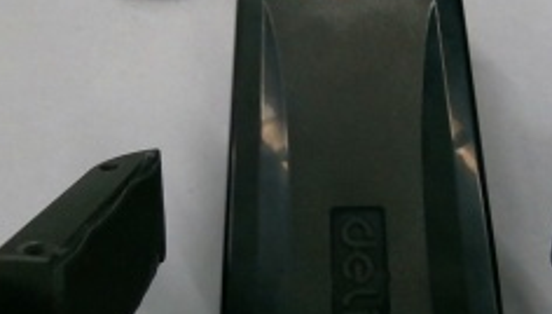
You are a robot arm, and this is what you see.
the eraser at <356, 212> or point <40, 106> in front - the eraser at <356, 212>
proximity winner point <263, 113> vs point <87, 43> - point <263, 113>
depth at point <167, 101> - 13.2 cm
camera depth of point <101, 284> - 7.1 cm
